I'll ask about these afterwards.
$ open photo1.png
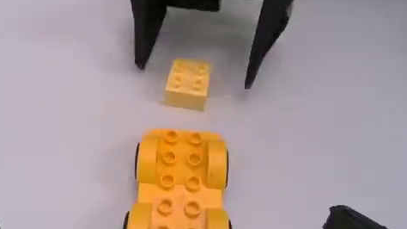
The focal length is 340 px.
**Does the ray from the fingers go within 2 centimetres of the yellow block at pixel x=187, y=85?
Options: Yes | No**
No

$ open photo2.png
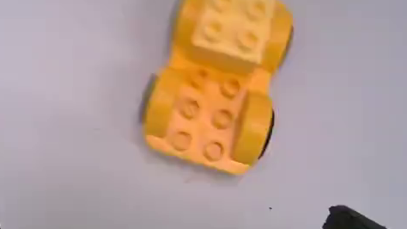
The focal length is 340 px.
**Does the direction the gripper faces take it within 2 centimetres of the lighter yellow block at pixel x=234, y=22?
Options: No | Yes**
No

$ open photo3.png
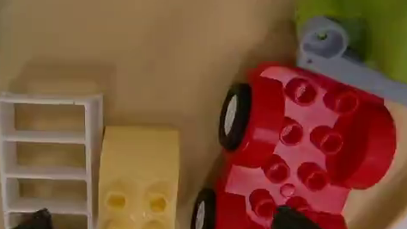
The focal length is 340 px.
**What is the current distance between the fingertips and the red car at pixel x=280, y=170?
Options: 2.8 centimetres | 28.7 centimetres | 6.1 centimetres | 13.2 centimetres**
6.1 centimetres

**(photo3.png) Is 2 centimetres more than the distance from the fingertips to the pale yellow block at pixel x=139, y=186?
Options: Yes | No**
No

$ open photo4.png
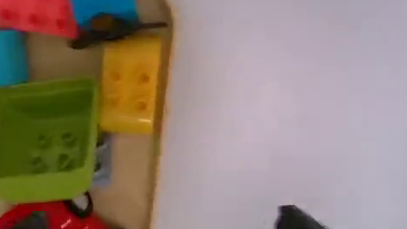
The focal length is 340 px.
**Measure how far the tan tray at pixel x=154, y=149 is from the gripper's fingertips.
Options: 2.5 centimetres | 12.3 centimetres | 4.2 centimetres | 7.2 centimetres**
12.3 centimetres

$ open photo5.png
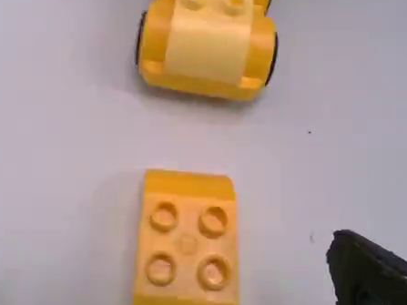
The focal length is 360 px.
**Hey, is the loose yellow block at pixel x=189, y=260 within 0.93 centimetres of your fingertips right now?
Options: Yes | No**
No

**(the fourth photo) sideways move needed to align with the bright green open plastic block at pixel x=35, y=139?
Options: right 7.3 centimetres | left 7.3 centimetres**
left 7.3 centimetres

